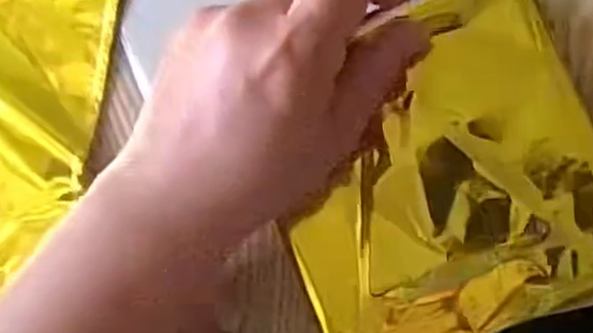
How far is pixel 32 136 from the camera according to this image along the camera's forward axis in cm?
34.5

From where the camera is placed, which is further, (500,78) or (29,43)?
(29,43)

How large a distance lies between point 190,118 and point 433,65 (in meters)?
0.100

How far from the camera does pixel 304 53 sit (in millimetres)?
240

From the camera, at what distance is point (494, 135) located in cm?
28.2

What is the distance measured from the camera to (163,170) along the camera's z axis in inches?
10.25

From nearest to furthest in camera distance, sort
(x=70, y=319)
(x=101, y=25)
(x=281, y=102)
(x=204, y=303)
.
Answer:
(x=281, y=102) → (x=70, y=319) → (x=204, y=303) → (x=101, y=25)

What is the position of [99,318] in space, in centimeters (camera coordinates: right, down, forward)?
(-7.4, 5.9, 28.3)

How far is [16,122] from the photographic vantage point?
347 millimetres

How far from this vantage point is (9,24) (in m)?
0.348

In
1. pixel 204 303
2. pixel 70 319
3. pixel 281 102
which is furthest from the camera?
pixel 204 303

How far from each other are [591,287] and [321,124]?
127mm

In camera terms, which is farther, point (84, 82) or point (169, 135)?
point (84, 82)

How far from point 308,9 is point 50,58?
0.150m

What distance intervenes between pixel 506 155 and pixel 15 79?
0.719 feet

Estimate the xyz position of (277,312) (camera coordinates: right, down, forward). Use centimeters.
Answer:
(-0.8, 6.7, 32.2)

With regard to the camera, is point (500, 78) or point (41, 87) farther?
point (41, 87)

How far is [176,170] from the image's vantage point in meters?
0.260

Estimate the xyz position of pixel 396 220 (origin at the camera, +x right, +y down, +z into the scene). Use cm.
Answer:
(4.2, 2.2, 29.0)

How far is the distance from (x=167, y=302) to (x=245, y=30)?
0.388ft

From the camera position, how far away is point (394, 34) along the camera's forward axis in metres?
0.277

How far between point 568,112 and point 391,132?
73 millimetres

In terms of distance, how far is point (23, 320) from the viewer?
0.269m
